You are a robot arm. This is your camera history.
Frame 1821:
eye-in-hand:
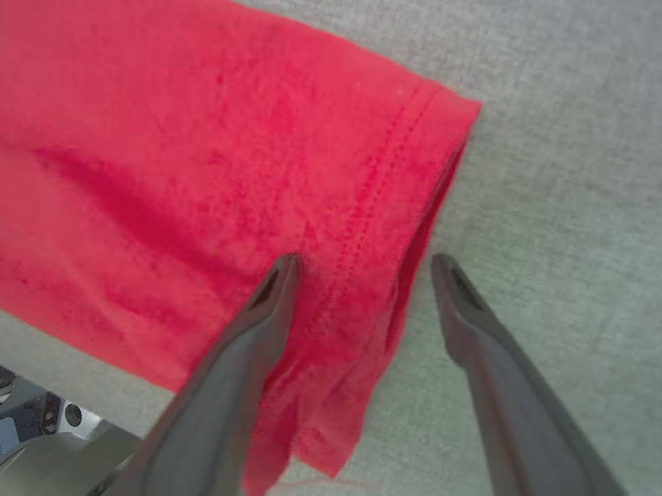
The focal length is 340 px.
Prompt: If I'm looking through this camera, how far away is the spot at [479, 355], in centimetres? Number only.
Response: 7.2

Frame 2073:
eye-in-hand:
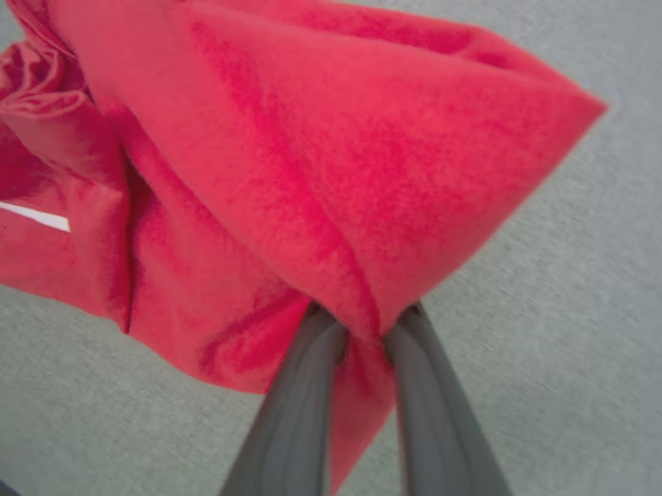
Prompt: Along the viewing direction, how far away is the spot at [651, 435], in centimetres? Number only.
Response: 14.7

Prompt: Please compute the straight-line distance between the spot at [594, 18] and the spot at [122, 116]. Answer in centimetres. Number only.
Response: 25.3

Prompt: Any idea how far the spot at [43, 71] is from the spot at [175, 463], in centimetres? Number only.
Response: 17.1

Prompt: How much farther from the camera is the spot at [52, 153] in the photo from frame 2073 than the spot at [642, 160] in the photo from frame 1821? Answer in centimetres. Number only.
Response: 3.2

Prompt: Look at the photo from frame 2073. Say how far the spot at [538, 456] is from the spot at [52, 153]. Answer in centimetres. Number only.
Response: 23.4

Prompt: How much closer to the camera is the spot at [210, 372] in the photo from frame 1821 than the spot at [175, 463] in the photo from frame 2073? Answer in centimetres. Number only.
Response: 8.4

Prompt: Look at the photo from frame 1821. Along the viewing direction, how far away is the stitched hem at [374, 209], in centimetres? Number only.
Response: 10.3

